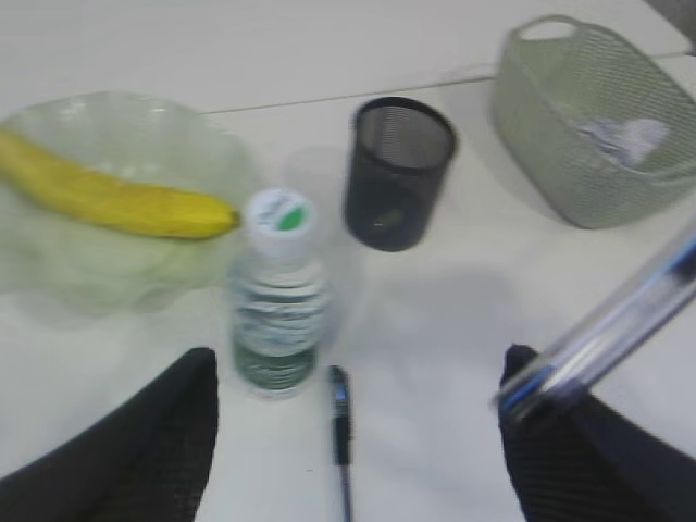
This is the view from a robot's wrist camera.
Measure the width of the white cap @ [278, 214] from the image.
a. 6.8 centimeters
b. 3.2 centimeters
b
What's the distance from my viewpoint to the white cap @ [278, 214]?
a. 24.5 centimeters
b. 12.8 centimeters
a
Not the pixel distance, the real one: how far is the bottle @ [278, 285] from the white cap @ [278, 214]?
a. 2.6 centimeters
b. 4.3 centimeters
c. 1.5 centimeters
b
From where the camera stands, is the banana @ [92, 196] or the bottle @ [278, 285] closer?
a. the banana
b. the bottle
b
